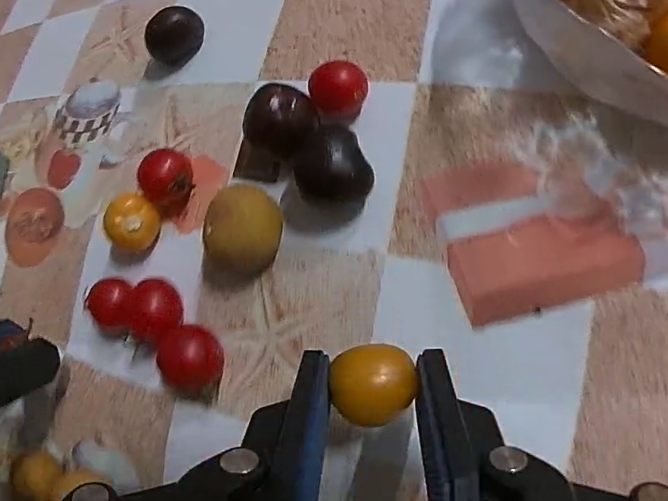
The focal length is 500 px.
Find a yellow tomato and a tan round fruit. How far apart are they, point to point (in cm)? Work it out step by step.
Yellow tomato: at (370, 377), depth: about 10.7 cm
Tan round fruit: at (245, 221), depth: about 14.6 cm
Gap in the image plane: about 5.2 cm
Depth gap = 14.6 - 10.7 = 3.9 cm
Straight-line distance = sqrt(gap in the image plane^2 + depth gap^2) = sqrt(5.2^2 + 3.9^2) = 6.5 cm
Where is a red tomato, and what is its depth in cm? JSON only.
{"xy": [339, 87], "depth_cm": 15.8}
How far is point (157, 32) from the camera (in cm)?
18.5
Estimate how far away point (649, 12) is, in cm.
12.1
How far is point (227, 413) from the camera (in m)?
0.154
